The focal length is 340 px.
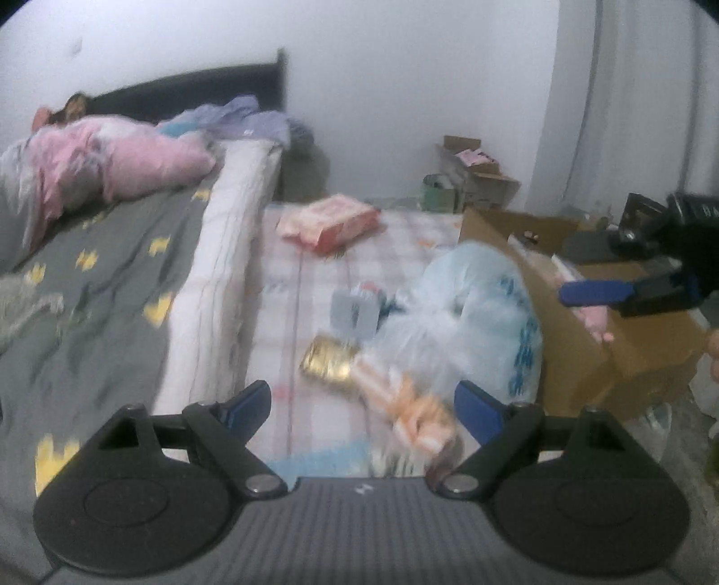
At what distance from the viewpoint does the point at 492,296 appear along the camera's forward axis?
332mm

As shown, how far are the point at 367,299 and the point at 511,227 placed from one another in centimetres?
34.3

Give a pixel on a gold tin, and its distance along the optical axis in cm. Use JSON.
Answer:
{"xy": [330, 362], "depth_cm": 35.7}

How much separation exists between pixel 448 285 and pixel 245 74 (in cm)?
186.7

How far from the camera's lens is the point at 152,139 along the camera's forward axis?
2.395 feet

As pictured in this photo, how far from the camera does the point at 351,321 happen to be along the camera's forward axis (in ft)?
1.384

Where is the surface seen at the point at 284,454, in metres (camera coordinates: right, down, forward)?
(-0.077, 0.142, 0.292)

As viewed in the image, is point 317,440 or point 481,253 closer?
point 317,440

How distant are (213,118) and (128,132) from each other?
0.854 metres

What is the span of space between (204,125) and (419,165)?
4.505 ft

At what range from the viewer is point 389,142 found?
1942 millimetres

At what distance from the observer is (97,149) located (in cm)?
65.6

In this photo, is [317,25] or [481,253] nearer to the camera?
[481,253]

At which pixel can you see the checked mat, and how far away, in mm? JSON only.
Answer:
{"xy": [315, 270], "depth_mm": 555}

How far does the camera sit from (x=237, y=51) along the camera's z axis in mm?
1430

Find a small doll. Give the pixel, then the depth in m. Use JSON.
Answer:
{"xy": [418, 405], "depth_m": 0.300}

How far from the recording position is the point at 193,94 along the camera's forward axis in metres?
1.469

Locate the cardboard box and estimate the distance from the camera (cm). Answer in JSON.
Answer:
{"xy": [580, 360], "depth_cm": 29.6}

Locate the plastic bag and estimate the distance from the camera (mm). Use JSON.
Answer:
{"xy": [472, 324], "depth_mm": 310}

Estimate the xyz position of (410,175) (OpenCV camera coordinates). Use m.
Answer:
(0.304, -0.865, 2.102)

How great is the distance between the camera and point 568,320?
0.315 m

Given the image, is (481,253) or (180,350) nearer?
(180,350)
